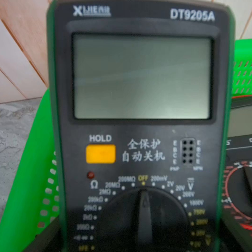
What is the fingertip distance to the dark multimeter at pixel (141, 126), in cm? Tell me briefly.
Measured at the fingertips, my distance to the dark multimeter at pixel (141, 126) is 5.7 centimetres.

